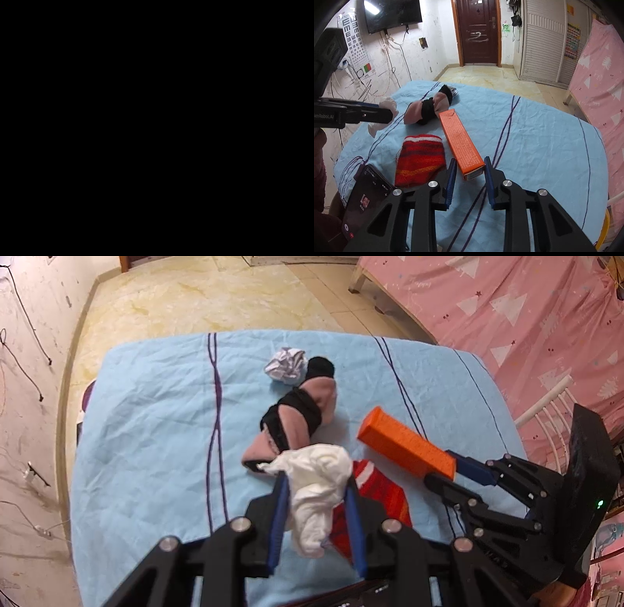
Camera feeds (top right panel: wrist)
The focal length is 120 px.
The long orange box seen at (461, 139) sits 13 cm from the camera.
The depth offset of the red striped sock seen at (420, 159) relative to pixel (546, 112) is -7 cm.
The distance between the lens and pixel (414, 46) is 115 cm.
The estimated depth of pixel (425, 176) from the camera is 12 cm.
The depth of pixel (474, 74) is 202 cm.
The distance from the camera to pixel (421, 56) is 139 cm.
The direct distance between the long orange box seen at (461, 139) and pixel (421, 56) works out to 181 cm.
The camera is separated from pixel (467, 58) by 224 cm.
